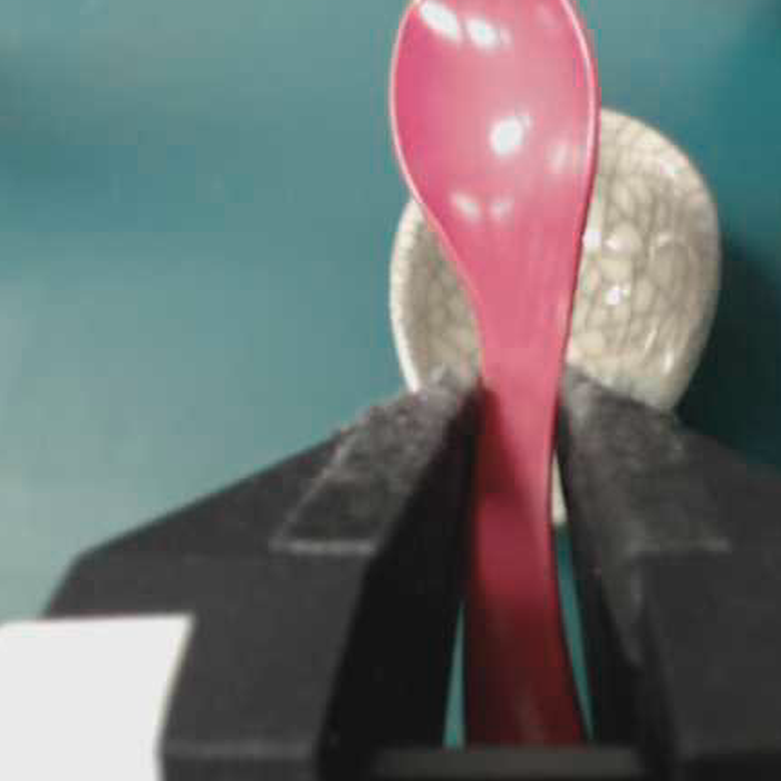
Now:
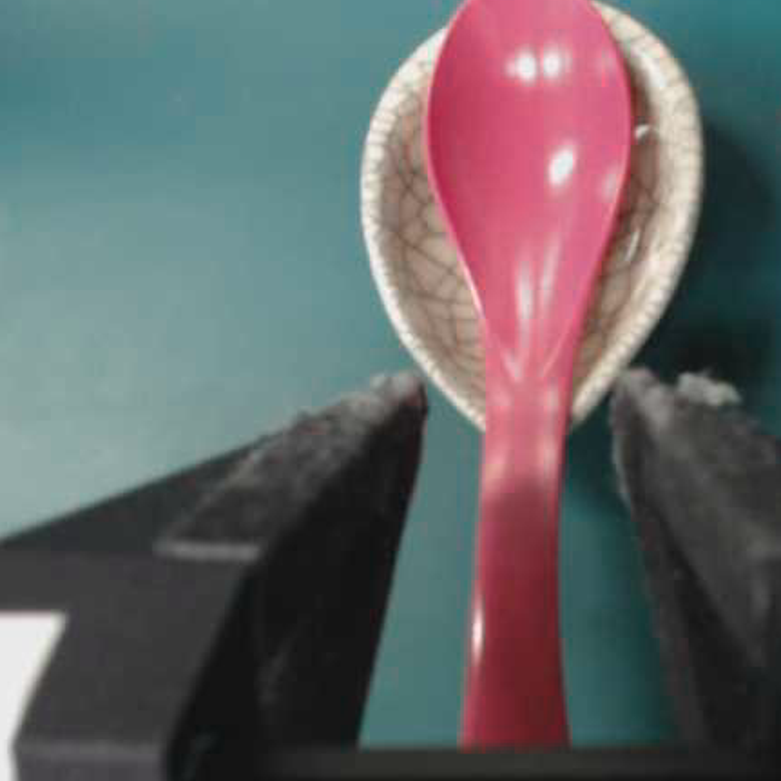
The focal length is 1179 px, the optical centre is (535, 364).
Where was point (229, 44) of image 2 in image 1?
[273, 143]
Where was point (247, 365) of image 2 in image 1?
[265, 441]
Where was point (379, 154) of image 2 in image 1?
[410, 243]
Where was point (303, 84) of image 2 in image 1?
[341, 183]
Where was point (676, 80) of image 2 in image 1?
[697, 190]
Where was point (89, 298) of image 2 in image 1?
[118, 369]
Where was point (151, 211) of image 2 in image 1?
[185, 291]
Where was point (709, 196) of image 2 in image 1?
[723, 306]
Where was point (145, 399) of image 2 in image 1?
[163, 468]
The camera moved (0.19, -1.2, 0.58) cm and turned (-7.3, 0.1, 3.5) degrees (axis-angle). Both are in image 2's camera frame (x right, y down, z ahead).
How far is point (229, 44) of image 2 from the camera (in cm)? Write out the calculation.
In image 1: (273, 143)
Lens distortion: small
Corrected for the turn = (273, 143) rotated by (7.3, -0.1, -3.5) degrees = (244, 0)
Disparity in y = 0 - 44 = -44 px
Pixels from centre = 0 - 364 = -364 px
Depth = (focal length * move down - pixels from centre * move ahead) / disparity = (1179 * (-1.2) - (-364) * 0.58) / (-44) = (-1414.8 - (-211.12)) / (-44) = -1203.68 / (-44) = 27.4 cm
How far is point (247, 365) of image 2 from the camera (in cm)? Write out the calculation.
In image 1: (265, 441)
Lens distortion: small
Corrected for the turn = (265, 441) rotated by (7.3, -0.1, -3.5) degrees = (264, 307)
Disparity in y = 307 - 365 = -58 px
Pixels from centre = 307 - 364 = -57 px
Depth = (focal length * move down - pixels from centre * move ahead) / disparity = (1179 * (-1.2) - (-57) * 0.58) / (-58) = (-1414.8 - (-33.06)) / (-58) = -1381.74 / (-58) = 23.8 cm
